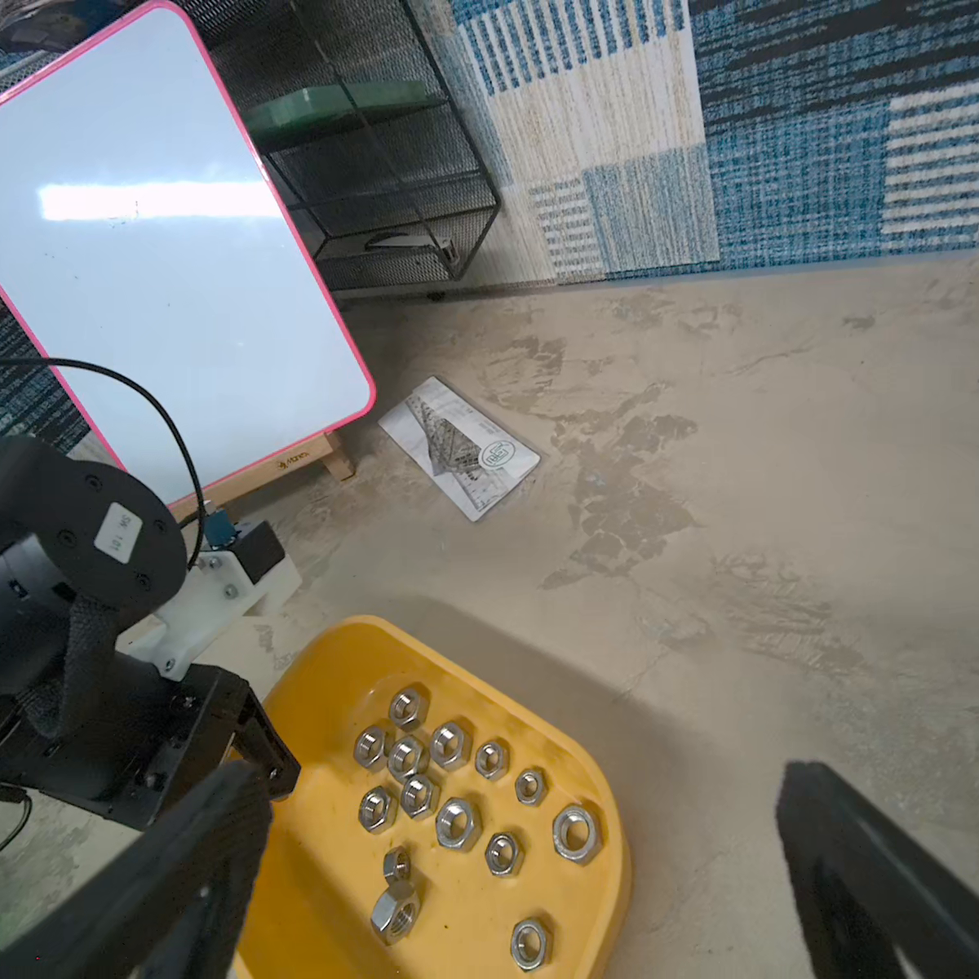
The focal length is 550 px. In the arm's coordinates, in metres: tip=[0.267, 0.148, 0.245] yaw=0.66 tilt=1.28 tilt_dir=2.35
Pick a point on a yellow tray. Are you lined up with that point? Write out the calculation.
Yellow tray: pixel (321, 871)
Going straight down, the gripper lands at: (712, 977)
Gap right in the image: about -0.226 m
Gap up in the image: about 0.055 m
Image right, in the arm's axes = (cos(yaw), sin(yaw)) = (cos(0.66), sin(0.66)) = (0.790, 0.613)
Image up, in the arm's axes = (-sin(yaw), cos(yaw)) = (-0.613, 0.790)
Move = gap right * image right + gap up * image up = -0.226 * (0.790, 0.613) + 0.055 * (-0.613, 0.790) = (-0.212, -0.095) m
Goal = tip + move = (0.267, 0.148) + (-0.212, -0.095) = (0.055, 0.053) m
Length of the move = sqrt((-0.212)^2 + (-0.095)^2) = 0.232 m
Lined up (within 0.02 m)? 0.232 >= 0.02, so no
